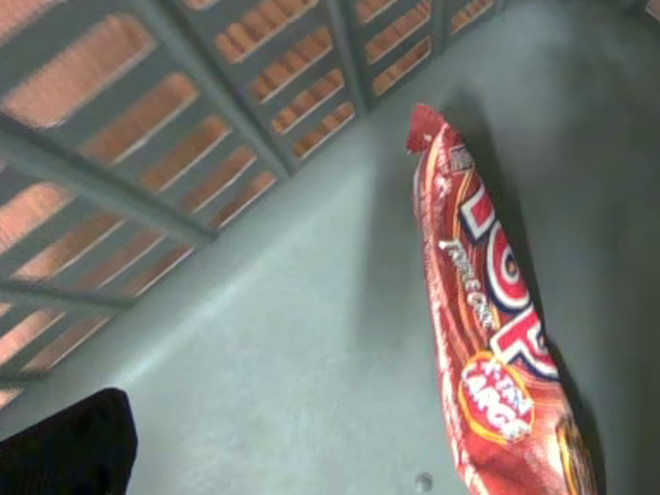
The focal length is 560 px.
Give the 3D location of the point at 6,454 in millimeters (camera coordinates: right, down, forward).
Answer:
(-40, 26, 76)

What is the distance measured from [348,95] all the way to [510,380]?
10.9 cm

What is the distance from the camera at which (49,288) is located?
0.159m

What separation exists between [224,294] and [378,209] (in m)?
0.065

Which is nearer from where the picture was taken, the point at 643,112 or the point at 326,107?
the point at 326,107

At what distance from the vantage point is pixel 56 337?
0.185 meters

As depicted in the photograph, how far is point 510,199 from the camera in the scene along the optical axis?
21.1 cm

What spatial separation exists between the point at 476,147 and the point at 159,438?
161 millimetres

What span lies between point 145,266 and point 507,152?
0.138 meters

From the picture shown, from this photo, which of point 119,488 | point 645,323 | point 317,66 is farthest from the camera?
point 645,323

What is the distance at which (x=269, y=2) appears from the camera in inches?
4.74

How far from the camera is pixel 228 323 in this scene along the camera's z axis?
0.708 feet

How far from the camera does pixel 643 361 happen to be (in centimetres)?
19.7

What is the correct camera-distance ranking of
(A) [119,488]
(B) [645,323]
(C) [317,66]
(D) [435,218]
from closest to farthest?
(A) [119,488] < (C) [317,66] < (D) [435,218] < (B) [645,323]

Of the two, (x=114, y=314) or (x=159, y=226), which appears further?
(x=114, y=314)

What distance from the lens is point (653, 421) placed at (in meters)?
0.193

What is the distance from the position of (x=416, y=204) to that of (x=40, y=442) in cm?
14.5

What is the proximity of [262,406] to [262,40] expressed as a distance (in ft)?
0.437

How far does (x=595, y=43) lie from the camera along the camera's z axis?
0.212 m

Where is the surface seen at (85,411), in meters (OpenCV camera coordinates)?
(-0.036, 0.024, 0.090)

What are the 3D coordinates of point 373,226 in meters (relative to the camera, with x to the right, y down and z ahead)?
(0.017, -0.008, 0.214)

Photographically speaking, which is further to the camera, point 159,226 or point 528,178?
point 528,178

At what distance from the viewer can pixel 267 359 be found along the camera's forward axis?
213mm
